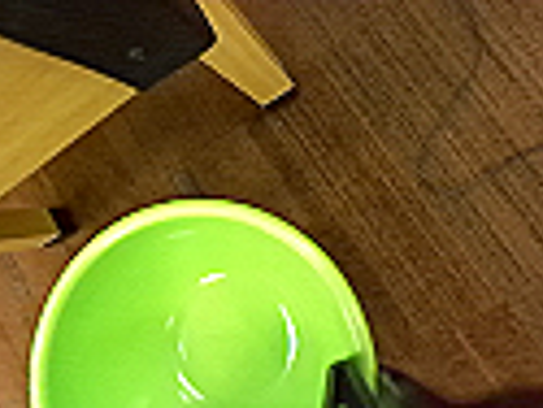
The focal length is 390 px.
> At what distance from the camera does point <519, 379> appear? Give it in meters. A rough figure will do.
0.69 meters.
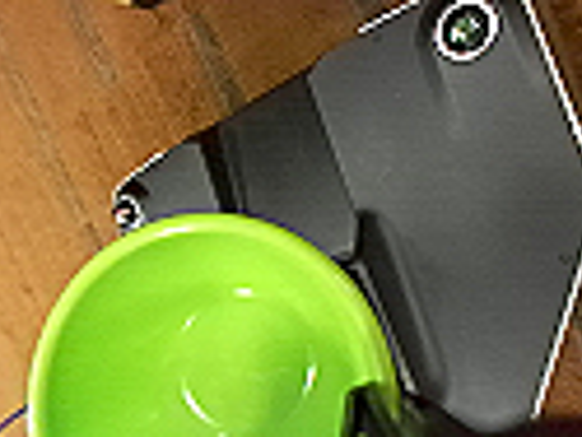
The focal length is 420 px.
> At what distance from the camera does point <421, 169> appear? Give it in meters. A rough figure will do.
0.43 meters.
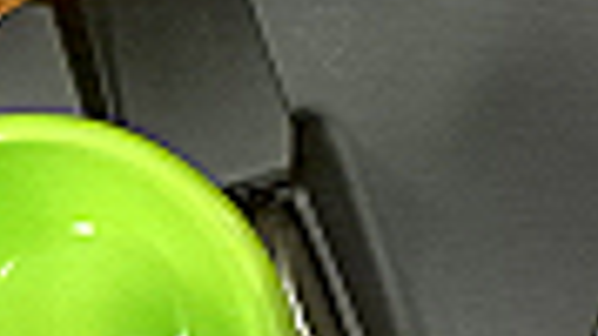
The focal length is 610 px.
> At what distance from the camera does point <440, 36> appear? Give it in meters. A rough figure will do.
0.41 meters.
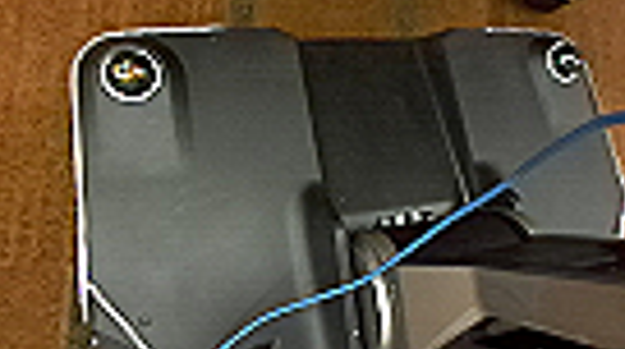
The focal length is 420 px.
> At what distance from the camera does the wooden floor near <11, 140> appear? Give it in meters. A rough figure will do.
0.65 meters.
